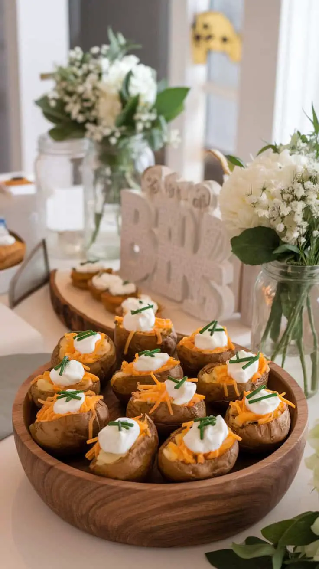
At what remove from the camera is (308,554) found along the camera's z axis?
2.46 ft

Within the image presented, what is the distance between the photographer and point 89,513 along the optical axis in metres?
0.82

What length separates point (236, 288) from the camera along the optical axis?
145 cm

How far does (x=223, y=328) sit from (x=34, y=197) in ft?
4.54

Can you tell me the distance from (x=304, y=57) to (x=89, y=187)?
86cm

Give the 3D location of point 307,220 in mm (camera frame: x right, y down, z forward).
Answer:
(217, -93, 1030)

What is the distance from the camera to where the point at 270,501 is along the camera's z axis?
0.86 meters

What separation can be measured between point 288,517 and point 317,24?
1.66 m

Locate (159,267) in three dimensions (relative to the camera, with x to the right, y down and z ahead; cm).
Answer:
(0, -4, 156)

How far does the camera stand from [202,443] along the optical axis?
0.82 meters

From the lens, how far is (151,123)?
1.76 metres

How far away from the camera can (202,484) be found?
2.61 feet

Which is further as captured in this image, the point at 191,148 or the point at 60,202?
the point at 191,148

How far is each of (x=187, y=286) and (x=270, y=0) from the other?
107cm

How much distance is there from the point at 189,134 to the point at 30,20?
83cm

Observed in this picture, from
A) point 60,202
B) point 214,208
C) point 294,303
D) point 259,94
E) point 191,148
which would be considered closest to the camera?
point 294,303

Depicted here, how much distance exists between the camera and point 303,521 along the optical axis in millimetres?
772

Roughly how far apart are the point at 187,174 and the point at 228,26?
0.67 meters

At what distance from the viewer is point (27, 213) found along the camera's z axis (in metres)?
2.16

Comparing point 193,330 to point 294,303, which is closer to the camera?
point 294,303

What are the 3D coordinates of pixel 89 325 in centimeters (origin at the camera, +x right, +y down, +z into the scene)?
(-14, 8, 138)

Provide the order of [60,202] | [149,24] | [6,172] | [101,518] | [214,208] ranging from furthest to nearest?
[6,172] → [149,24] → [60,202] → [214,208] → [101,518]

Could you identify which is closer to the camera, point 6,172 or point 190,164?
point 190,164
